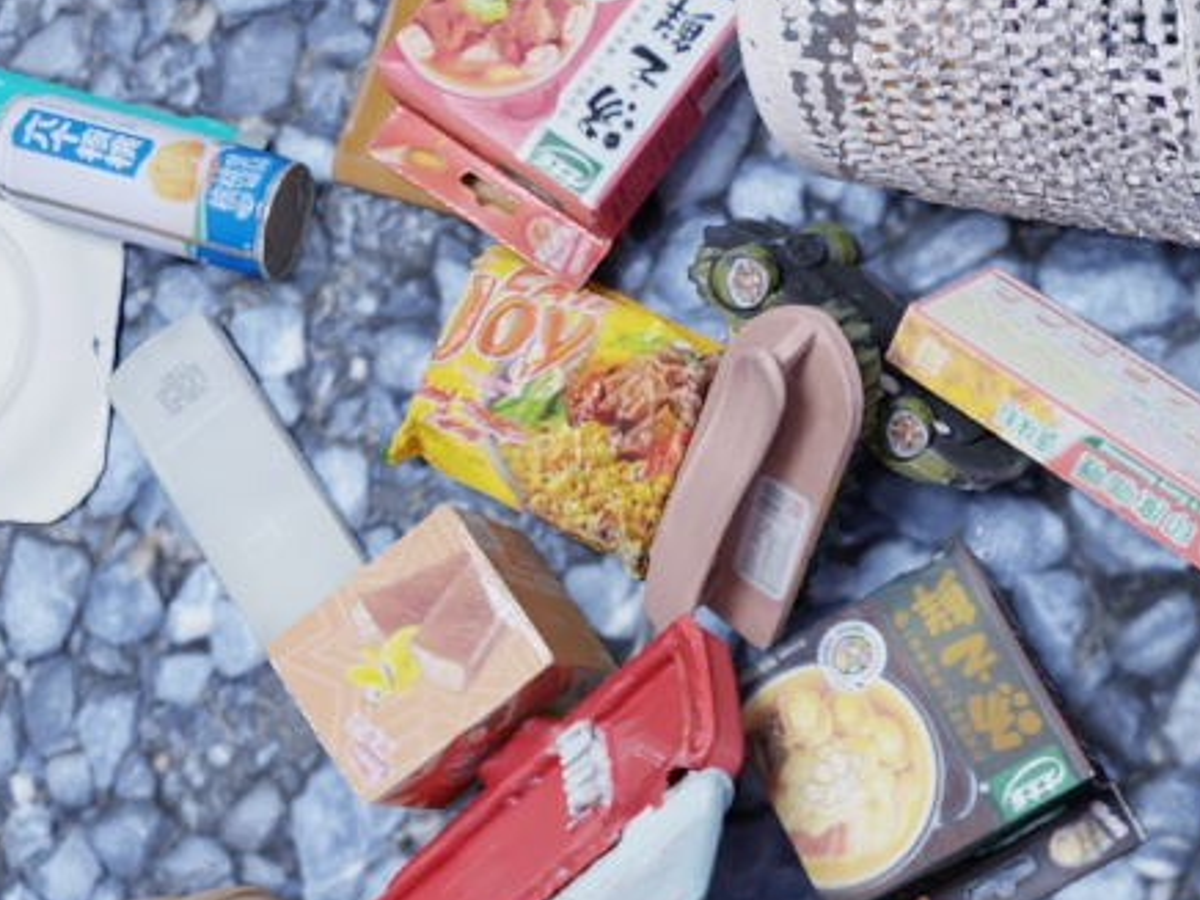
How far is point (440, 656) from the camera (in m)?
0.958
